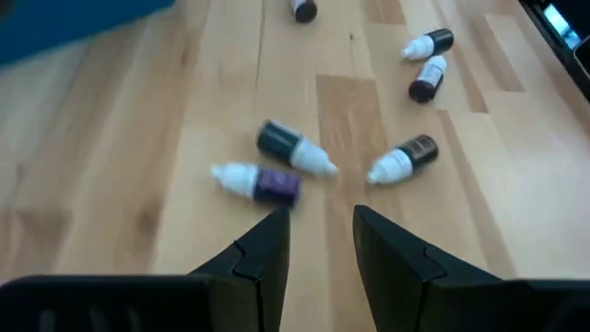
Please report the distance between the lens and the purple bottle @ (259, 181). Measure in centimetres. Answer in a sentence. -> The purple bottle @ (259, 181) sits 15 cm from the camera.
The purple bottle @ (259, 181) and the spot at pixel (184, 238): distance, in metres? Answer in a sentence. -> The purple bottle @ (259, 181) and the spot at pixel (184, 238) are 0.05 m apart.
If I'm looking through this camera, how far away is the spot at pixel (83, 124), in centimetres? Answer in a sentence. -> In camera coordinates, the spot at pixel (83, 124) has a depth of 18 cm.
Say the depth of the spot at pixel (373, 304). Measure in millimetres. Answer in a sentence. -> Seen from the camera, the spot at pixel (373, 304) lies at a depth of 87 mm.
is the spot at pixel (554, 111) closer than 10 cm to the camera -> no
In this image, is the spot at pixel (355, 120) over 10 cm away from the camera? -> yes
